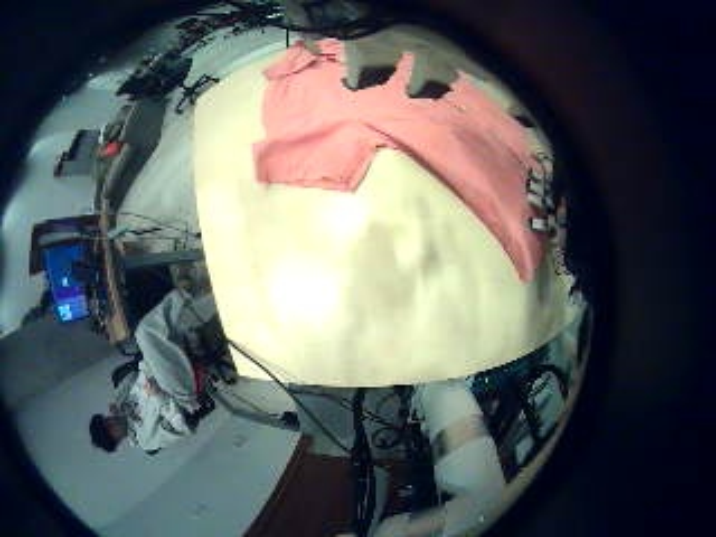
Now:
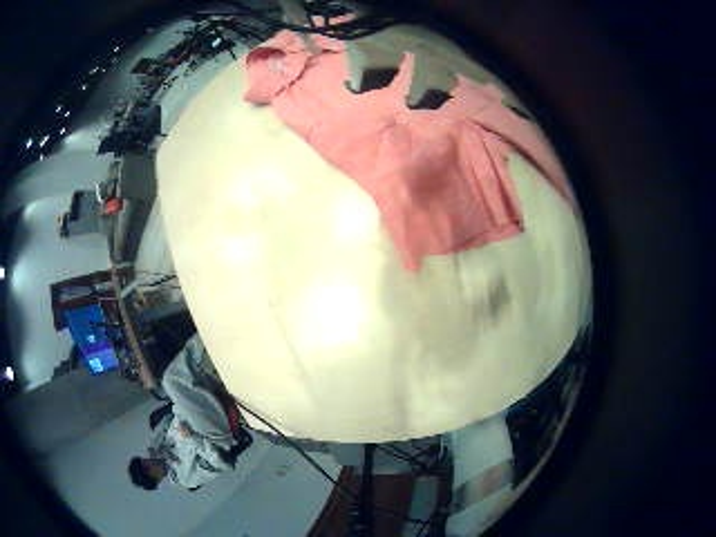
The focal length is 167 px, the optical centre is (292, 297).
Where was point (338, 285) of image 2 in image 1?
[365, 241]
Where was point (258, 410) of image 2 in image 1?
[254, 354]
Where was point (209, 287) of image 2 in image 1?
[238, 226]
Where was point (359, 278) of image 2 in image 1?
[381, 240]
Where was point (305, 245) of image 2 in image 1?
[347, 207]
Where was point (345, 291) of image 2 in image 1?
[369, 247]
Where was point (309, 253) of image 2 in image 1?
[349, 214]
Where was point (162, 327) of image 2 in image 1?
[141, 277]
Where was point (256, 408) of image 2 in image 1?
[253, 351]
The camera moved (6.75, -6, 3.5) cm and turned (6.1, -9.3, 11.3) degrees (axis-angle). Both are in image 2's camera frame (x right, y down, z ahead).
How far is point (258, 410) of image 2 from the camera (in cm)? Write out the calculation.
Match in image 1: (254, 354)
Lens distortion: too large to triangulate
Estimated depth ≈ 27.5 cm
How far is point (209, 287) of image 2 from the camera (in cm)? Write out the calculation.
Match in image 1: (238, 226)
Lens distortion: small
Without the rotation = (238, 226) rotated by (-6.1, 9.3, -11.3) degrees = (258, 257)
Parallax in x = 258 - 209 = 49 px
Pixels from centre = 258 - 292 = -34 px
Depth = (focal length · move right - pixels from centre · move ahead) / parallax = (167 · 6.75 - (-34) · 3.5) / 49 = (1127.25 - (-119)) / 49 = 1246.25 / 49 = 25.4 cm
